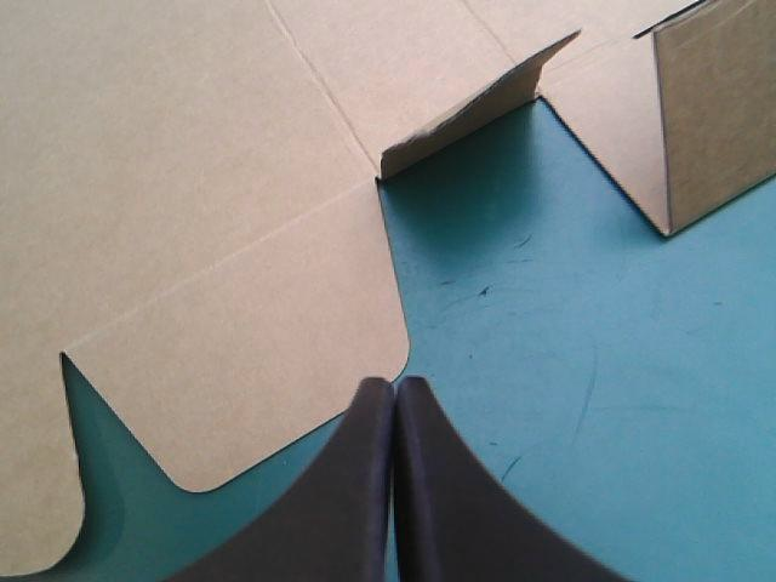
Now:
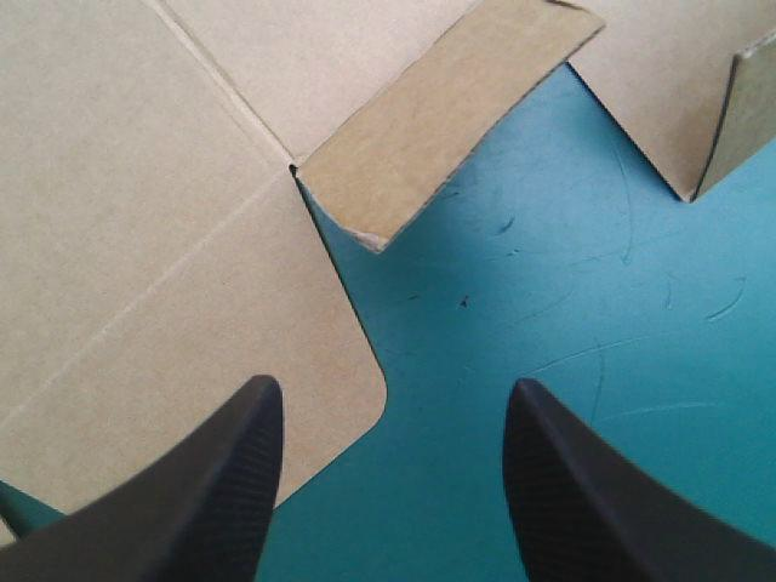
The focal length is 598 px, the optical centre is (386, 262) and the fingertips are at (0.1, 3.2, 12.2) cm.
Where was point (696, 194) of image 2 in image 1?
[672, 224]
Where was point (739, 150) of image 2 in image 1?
[692, 171]
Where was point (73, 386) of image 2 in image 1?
[172, 305]
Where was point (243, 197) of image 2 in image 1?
[335, 190]
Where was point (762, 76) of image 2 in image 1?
[681, 66]
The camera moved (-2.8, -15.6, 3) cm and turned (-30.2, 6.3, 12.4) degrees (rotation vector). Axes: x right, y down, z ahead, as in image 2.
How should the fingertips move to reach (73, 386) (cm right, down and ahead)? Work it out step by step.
Same point in image 1: (172, 305)
Lens distortion: small
Corrected for the turn = (172, 305) rotated by (30.2, -6.3, -12.4) degrees = (49, 29)
Parallax in y = 29 - 386 = -357 px
Pixels from centre = 29 - 262 = -233 px
Depth = (focal length * move down - pixels from centre * move ahead) / parallax = (598 * (-15.6) - (-233) * 3) / (-357) = (-9328.8 - (-699)) / (-357) = -8629.8 / (-357) = 24.2 cm
Right of the camera ~ -12.5 cm
Down from the camera ~ 4.9 cm
Offset = (right, down, depth) - fingertips = (-12.5, 4.9, 24.2) - (0.1, 3.2, 12.2) = (-12.6, 1.7, 12.0) cm
Would closing now pinch that exact spot? no
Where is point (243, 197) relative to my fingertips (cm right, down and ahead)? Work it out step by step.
Same point in image 1: (335, 190)
Lens distortion: small
Corrected for the turn = (335, 190) rotated by (30.2, -6.3, -12.4) degrees = (188, -166)
Parallax in y = -166 - 197 = -363 px
Pixels from centre = -166 - 262 = -428 px
Depth = (focal length * move down - pixels from centre * move ahead) / parallax = (598 * (-15.6) - (-428) * 3) / (-363) = (-9328.8 - (-1284)) / (-363) = -8044.8 / (-363) = 22.2 cm
Right of the camera = (x - centre x) * depth / focal length = (243 - 386) * 22.2 / 598 = -5.3 cm
Down from the camera = (y - centre y) * depth / focal length = (197 - 262) * 22.2 / 598 = -2.4 cm
Offset = (right, down, depth) - fingertips = (-5.3, -2.4, 22.2) - (0.1, 3.2, 12.2) = (-5.4, -5.6, 10.0) cm
Would closing now pinch that exact spot? no
